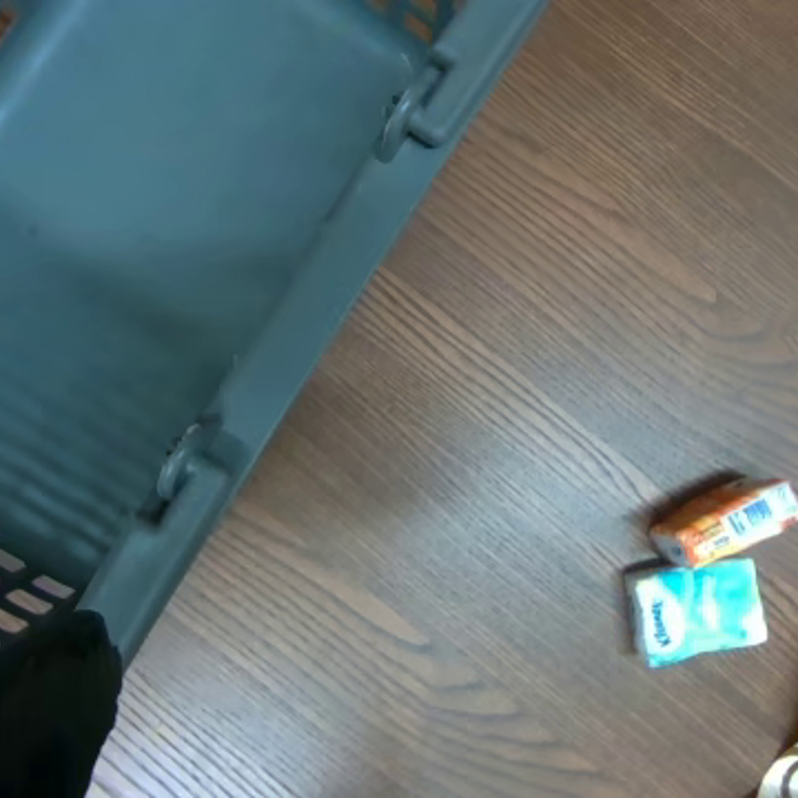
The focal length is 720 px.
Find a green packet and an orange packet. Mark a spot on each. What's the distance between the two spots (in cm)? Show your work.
Green packet: pixel (697, 606), depth ≈ 42.4 cm
Orange packet: pixel (745, 510), depth ≈ 40.7 cm
Gap across the image ≈ 6.3 cm
Depth gap = 42.4 - 40.7 = 1.7 cm
Total distance = sqrt(gap across the image^2 + depth gap^2) = sqrt(6.3^2 + 1.7^2) = 6.5 cm
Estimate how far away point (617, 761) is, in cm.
44.5
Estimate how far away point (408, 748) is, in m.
0.435
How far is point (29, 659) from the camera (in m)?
0.078
